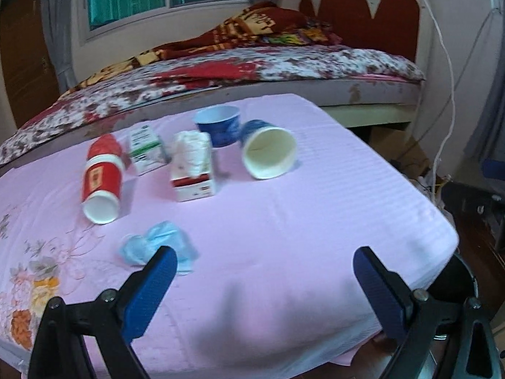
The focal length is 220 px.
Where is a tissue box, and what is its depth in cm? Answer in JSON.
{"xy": [192, 170], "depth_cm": 24.5}
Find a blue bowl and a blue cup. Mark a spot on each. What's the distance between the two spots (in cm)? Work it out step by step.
Blue bowl: at (216, 124), depth ~ 34.2 cm
Blue cup: at (267, 155), depth ~ 29.5 cm
Difference in the image plane ~ 9.8 cm
Depth difference = 34.2 - 29.5 = 4.7 cm
Straight-line distance = sqrt(difference in the image plane**2 + depth difference**2) = sqrt(9.8**2 + 4.7**2) = 10.9 cm
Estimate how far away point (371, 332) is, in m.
0.175
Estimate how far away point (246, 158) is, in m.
0.276
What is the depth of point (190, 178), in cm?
25.6
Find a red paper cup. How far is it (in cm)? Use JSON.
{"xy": [100, 188], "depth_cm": 22.6}
